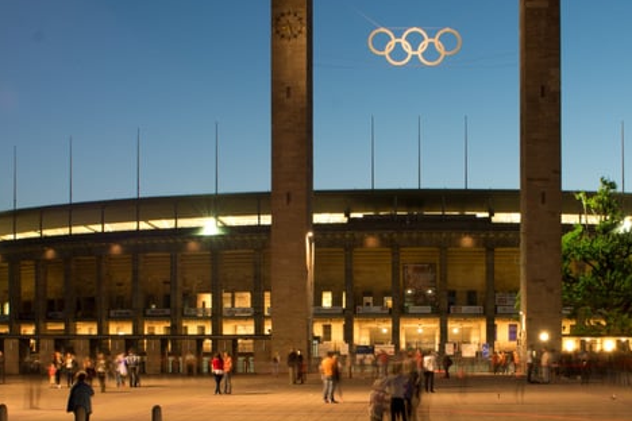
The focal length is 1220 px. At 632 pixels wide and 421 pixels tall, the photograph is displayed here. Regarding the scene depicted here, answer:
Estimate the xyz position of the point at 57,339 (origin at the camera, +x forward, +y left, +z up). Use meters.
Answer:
(72.69, 15.51, -7.73)

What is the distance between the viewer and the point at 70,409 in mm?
26201

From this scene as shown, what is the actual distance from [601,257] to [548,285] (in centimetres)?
1066

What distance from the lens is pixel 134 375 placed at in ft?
172

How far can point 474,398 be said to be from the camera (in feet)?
143

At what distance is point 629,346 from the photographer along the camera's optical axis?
6919 cm

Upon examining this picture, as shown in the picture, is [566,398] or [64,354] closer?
[566,398]

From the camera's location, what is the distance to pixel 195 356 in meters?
71.8

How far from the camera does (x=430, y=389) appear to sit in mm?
46378

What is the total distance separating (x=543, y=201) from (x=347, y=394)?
26512mm

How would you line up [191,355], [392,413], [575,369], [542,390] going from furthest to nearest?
[191,355] > [575,369] > [542,390] > [392,413]

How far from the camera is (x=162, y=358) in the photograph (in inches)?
2941

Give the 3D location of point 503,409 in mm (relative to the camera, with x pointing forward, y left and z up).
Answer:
(37112, -5630, -5999)

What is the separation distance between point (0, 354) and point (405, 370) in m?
41.8

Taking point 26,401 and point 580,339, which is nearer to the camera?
point 26,401

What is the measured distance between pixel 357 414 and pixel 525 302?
35833 mm

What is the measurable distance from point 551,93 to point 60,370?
32.6m

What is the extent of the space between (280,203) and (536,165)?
48.5 feet

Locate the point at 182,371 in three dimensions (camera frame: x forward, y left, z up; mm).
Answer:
(71768, 7850, -9506)

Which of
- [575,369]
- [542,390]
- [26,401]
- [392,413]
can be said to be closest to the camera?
[392,413]

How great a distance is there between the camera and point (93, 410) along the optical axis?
36.3 metres

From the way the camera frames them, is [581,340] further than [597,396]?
Yes

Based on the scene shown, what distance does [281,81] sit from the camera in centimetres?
7078
